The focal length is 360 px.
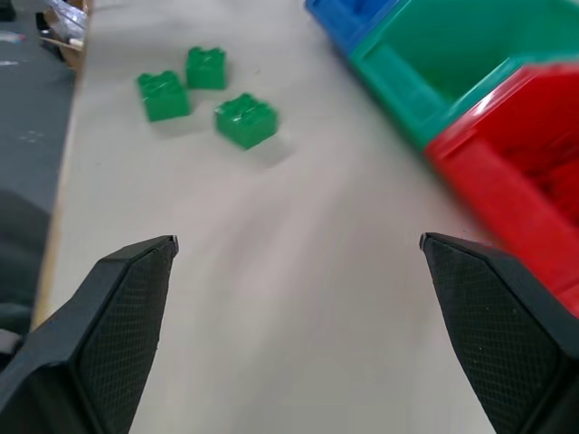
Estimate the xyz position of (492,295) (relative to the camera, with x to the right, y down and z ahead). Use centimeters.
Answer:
(4.1, 1.6, 7.1)

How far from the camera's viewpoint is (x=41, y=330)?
57 mm

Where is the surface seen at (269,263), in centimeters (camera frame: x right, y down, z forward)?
(-0.8, 2.4, 18.2)

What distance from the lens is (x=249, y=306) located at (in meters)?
0.166

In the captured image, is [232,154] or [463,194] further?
[232,154]

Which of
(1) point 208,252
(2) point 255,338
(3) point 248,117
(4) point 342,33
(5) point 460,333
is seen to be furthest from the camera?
(4) point 342,33

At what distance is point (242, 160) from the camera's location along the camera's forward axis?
235 millimetres

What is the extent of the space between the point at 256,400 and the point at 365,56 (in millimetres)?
247

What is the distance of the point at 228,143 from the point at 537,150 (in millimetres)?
193

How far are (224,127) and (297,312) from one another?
0.455 ft

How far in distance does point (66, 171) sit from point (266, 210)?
12.2 centimetres

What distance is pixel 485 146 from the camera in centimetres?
19.3

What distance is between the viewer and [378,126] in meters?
0.267

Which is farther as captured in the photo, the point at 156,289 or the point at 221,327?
the point at 221,327

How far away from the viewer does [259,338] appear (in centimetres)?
15.6

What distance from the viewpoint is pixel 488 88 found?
0.654 ft

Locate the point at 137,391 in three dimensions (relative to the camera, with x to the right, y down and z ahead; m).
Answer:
(-0.030, 0.036, 0.073)

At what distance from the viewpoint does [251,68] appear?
314mm

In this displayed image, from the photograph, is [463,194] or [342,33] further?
[342,33]

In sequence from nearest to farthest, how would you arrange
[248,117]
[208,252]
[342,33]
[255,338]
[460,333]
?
[460,333], [255,338], [208,252], [248,117], [342,33]

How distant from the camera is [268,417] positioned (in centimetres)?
13.4

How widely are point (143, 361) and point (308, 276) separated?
0.365 feet

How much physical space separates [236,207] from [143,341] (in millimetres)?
134
